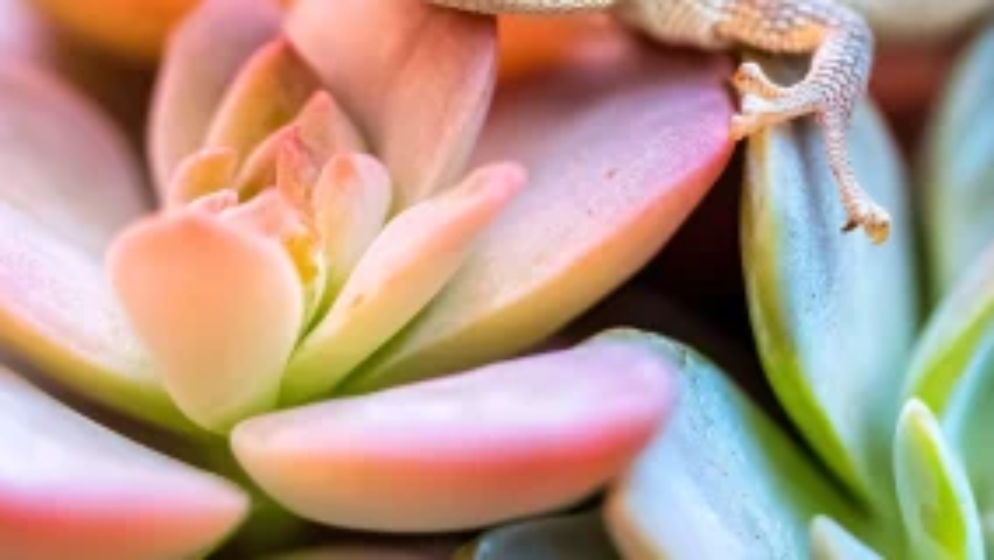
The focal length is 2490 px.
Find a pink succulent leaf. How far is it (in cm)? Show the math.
Location: (463, 442)
Endpoints: (253, 477), (670, 404)
Size in the image = sqrt((670 - 253)^2 + (477 - 404)^2) = 423 px
True size: about 1.8 cm
Depth = focal length * true size / size in the image = 2490 * 1.8 / 423 = 10.6 cm
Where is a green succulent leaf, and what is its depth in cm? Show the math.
Location: (831, 295)
Endpoints: (806, 120), (859, 495)
Size in the image = sqrt((859 - 806)^2 + (495 - 120)^2) = 379 px
True size: about 1.8 cm
Depth = focal length * true size / size in the image = 2490 * 1.8 / 379 = 11.8 cm
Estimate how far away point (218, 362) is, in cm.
11.0
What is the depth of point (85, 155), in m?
0.13
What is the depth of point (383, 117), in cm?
12.3
